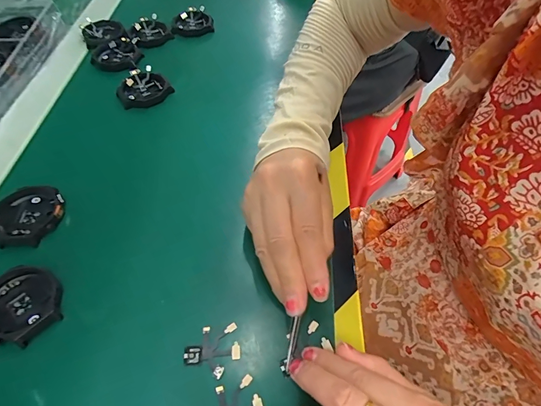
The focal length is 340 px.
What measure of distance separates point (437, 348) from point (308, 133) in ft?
0.743

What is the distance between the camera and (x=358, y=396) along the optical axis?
170mm

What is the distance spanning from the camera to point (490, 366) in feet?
0.929

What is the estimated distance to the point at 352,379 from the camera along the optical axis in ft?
0.609

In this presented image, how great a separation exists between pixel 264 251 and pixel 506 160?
15.5cm

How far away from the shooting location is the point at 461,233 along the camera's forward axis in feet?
0.775

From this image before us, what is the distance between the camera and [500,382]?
11.00 inches

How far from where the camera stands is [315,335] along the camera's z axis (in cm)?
22.5

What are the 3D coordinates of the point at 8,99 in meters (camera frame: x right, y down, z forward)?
(-0.270, -0.107, 0.350)

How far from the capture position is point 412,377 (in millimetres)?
328

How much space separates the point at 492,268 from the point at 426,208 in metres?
0.181

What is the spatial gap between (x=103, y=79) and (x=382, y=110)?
0.681 metres

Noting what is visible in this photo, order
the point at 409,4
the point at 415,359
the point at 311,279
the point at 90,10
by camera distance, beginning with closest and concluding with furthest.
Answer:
the point at 311,279 → the point at 409,4 → the point at 415,359 → the point at 90,10

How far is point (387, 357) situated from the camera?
35.1cm

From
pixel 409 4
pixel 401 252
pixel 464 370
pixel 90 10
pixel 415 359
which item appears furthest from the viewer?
pixel 90 10

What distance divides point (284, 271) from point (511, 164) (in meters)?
0.147

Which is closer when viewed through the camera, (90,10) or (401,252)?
(401,252)

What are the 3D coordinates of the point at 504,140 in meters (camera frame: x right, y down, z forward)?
(0.138, -0.037, 0.201)

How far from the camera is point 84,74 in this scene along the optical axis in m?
0.387

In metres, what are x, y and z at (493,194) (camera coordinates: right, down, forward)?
(0.136, -0.005, 0.207)

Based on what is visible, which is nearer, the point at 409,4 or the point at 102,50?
the point at 409,4

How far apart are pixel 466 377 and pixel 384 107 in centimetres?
69.8
